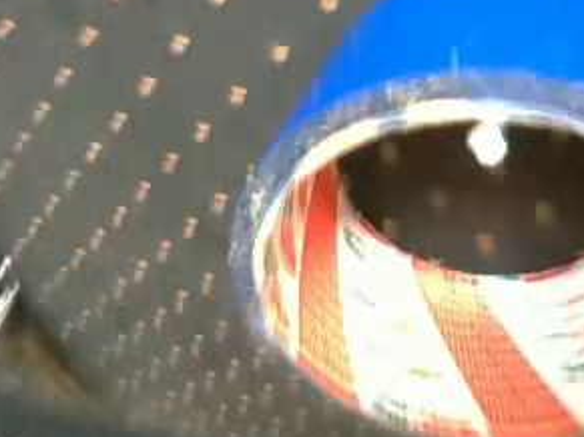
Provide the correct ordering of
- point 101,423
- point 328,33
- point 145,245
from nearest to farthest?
point 328,33
point 145,245
point 101,423

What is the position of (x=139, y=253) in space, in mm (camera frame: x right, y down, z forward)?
(-51, 12, 226)

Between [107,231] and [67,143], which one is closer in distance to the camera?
[67,143]

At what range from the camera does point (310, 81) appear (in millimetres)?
153

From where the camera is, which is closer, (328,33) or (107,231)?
(328,33)

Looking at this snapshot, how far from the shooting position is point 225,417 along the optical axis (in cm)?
29.4

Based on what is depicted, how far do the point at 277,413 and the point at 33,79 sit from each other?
0.163m

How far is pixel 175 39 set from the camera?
158 mm

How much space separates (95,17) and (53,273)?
4.85 inches

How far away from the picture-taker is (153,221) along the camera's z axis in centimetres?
21.0

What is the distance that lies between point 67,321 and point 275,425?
0.098m

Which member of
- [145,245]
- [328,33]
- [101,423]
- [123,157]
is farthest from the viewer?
[101,423]

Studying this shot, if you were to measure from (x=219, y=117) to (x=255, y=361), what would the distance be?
11.5 cm

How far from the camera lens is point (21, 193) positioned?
0.225 meters

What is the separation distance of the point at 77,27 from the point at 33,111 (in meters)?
0.038

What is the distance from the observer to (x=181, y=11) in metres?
0.153

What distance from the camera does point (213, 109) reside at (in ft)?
0.553

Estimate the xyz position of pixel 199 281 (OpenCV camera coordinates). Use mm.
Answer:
(-31, 22, 225)

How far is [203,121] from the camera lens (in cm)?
17.3

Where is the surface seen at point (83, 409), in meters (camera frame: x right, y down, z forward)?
(-0.108, 0.100, 0.345)

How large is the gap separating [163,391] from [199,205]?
0.437 feet

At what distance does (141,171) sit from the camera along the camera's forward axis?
19.5cm

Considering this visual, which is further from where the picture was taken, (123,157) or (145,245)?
(145,245)
